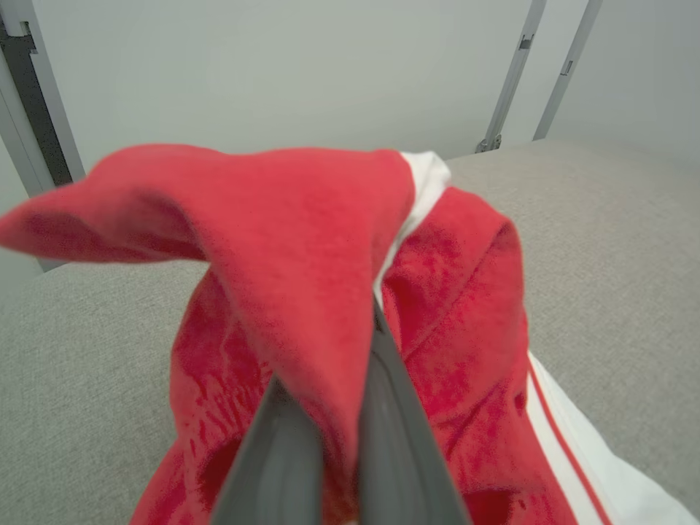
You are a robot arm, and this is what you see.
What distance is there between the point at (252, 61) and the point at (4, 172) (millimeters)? 374 mm
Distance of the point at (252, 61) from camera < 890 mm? yes
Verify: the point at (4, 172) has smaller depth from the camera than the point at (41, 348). no
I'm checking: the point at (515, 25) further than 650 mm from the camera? yes
